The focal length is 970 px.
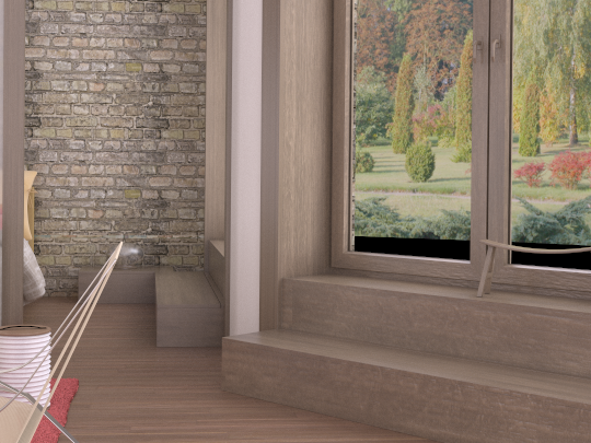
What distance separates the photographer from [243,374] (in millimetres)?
4320

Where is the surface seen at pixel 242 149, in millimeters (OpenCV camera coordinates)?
(-266, -362, 4838)

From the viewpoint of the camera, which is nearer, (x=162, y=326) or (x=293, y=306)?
(x=293, y=306)

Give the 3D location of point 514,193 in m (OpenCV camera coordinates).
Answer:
(0.95, -0.13, 4.27)

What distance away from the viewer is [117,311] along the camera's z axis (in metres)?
6.81

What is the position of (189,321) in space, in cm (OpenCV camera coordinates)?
(-60, 56, 547)

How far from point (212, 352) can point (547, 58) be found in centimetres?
238

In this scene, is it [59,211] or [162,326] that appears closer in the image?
[162,326]

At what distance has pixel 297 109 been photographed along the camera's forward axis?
4723 mm

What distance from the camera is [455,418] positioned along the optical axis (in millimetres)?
3609

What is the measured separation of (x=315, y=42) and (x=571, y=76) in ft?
4.27

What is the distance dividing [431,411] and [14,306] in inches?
86.0

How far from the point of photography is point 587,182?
4.06 metres

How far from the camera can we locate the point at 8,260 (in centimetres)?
472

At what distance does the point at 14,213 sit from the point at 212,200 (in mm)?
2656

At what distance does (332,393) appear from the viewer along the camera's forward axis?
3988 mm

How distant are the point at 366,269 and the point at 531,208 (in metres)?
0.92

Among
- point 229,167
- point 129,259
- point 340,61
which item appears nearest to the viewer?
point 340,61

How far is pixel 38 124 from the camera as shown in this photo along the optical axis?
7.46 metres

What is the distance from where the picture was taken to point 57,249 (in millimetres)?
7531

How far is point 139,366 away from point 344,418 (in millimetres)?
1362

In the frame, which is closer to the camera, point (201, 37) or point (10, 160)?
point (10, 160)

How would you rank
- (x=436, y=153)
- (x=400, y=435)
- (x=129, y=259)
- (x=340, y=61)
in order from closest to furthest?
(x=400, y=435), (x=436, y=153), (x=340, y=61), (x=129, y=259)
